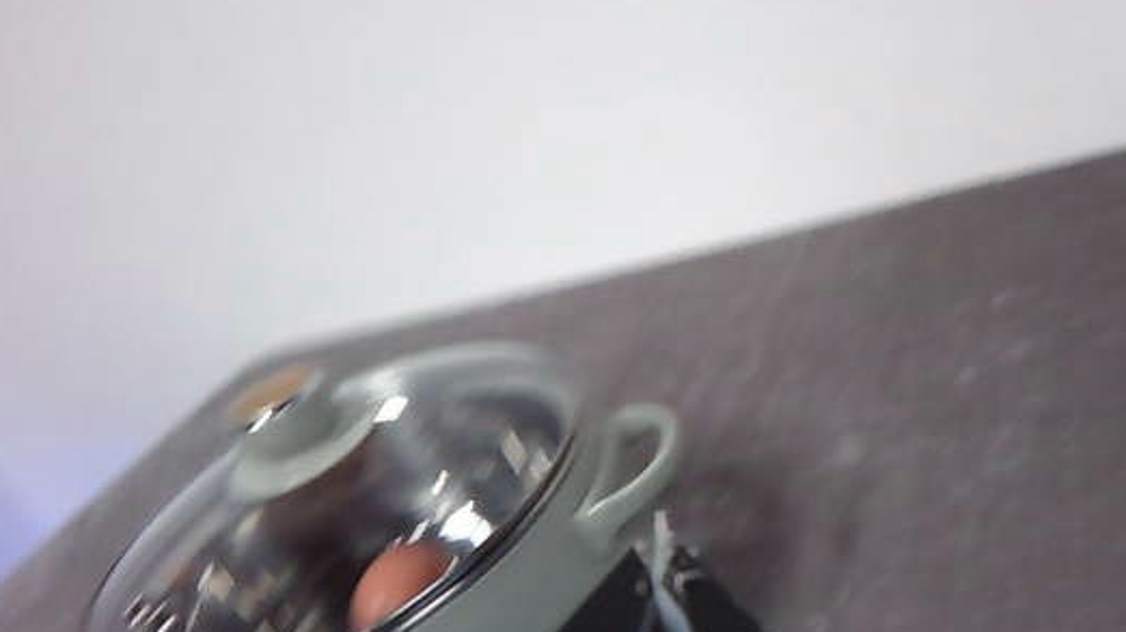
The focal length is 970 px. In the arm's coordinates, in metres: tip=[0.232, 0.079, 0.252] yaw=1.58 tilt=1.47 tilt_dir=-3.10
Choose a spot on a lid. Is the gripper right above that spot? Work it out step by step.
Lid: pixel (341, 525)
Going straight down, the gripper lands: below the image
Gap right in the image ≈ -0.224 m
Gap up in the image ≈ 0.305 m
Image right, in the arm's axes = (cos(yaw), sin(yaw)) = (cos(1.58), sin(1.58)) = (-0.009, 1.000)
Image up, in the arm's axes = (-sin(yaw), cos(yaw)) = (-1.000, -0.009)
Move = gap right × image right + gap up × image up = -0.224 × (-0.009, 1.000) + 0.305 × (-1.000, -0.009) = (-0.303, -0.227) m
Target = tip + move = (0.232, 0.079) + (-0.303, -0.227) = (-0.071, -0.148) m
Length of the move = √((-0.303)² + (-0.227)²) = 0.379 m
Lined up (within 0.02 m)? 0.379 ≥ 0.02, so no
